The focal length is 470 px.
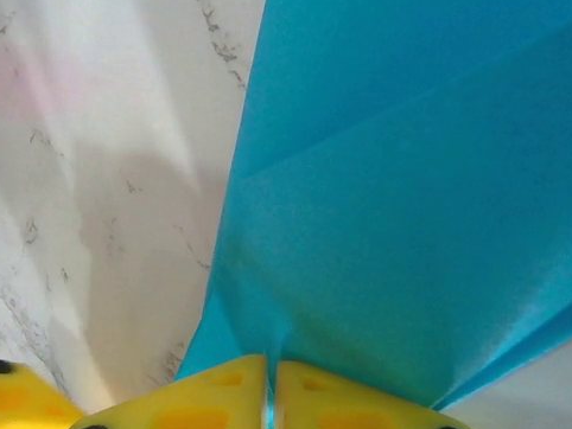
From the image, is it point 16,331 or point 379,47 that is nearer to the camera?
point 379,47

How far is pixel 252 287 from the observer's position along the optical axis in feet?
0.297

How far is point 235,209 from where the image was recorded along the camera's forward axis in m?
0.092

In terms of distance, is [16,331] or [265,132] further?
[16,331]

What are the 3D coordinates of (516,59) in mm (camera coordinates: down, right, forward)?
(-18, 27, 54)

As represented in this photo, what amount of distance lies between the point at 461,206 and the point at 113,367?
121 millimetres

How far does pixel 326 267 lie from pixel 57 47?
10.8 centimetres

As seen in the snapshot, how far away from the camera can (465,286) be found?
0.207ft

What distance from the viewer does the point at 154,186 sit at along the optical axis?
11.2cm

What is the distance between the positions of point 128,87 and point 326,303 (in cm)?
7.3

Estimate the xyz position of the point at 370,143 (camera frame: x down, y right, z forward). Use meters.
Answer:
(-0.010, 0.012, 0.068)

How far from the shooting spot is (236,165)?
92 millimetres

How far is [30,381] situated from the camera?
138 mm

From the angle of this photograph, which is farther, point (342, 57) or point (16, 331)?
point (16, 331)

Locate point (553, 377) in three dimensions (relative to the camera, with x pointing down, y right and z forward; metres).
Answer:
(0.021, 0.035, 0.063)

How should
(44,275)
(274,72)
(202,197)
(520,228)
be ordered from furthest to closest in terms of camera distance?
(44,275) → (202,197) → (274,72) → (520,228)

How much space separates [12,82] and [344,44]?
13.6 cm

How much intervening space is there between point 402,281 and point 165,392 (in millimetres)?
41

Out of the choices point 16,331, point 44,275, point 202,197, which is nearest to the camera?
point 202,197

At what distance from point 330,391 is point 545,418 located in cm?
3.0

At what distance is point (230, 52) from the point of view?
8.9 cm

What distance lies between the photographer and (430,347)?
69 mm

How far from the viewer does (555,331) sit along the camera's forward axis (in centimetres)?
5.9
